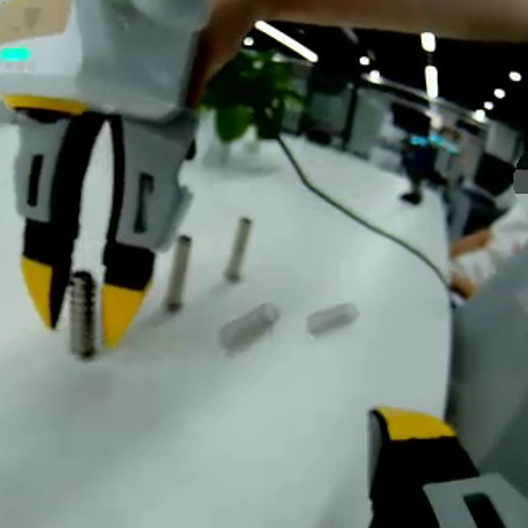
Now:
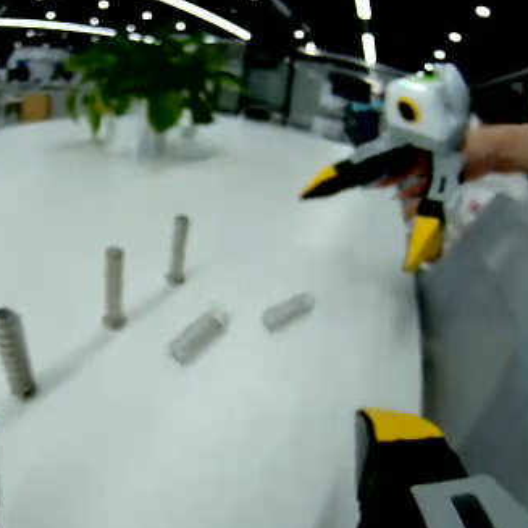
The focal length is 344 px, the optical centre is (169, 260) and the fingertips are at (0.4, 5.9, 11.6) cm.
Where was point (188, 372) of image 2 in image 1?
[234, 361]
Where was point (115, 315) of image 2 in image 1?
[174, 299]
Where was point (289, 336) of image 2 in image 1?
[331, 341]
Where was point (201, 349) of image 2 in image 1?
[248, 342]
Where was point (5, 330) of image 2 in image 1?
[83, 290]
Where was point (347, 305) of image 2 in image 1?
[387, 320]
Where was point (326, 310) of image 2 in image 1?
[368, 322]
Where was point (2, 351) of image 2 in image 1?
[74, 309]
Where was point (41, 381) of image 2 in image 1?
[100, 347]
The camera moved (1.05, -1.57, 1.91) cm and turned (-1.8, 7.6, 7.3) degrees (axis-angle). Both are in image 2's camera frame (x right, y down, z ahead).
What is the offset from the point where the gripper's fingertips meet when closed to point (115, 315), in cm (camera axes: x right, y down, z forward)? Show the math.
Match in image 1: (174, 299)
Lens distortion: small
Without the rotation = (174, 299) rotated by (1.8, -7.6, -7.3) degrees = (133, 290)
Shift in y = 290 - 315 = -25 px
Pixels from centre = 290 - 260 = 30 px
Depth = (focal length × move down - pixels from centre × move ahead) / shift = (344 × (-1.57) - 30 × 1.91) / (-25) = (-540.08 - 57.3) / (-25) = -597.38 / (-25) = 23.9 cm
Right of the camera ≈ -3.9 cm
Down from the camera ≈ 3.9 cm
From the fingertips = (right, down, depth) - fingertips = (-3.9, 3.9, 23.9) - (0.4, 5.9, 11.6) = (-4.3, -2.0, 12.3) cm
Is that point where the fingertips would close? no
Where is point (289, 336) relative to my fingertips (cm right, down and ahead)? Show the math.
Match in image 1: (331, 341)
Lens distortion: large, but it mostly cancels out here
Without the rotation = (331, 341) rotated by (1.8, -7.6, -7.3) degrees = (285, 309)
Shift in y = 309 - 336 = -27 px
Pixels from centre = 309 - 260 = 49 px
Depth = (focal length × move down - pixels from centre × move ahead) / shift = (344 × (-1.57) - 49 × 1.91) / (-27) = (-540.08 - 93.59) / (-27) = -633.67 / (-27) = 23.5 cm
Right of the camera ≈ 8.7 cm
Down from the camera ≈ 5.6 cm
From the fingertips = (right, down, depth) - fingertips = (8.7, 5.6, 23.5) - (0.4, 5.9, 11.6) = (8.3, -0.3, 11.9) cm
Is that point where the fingertips would close? no
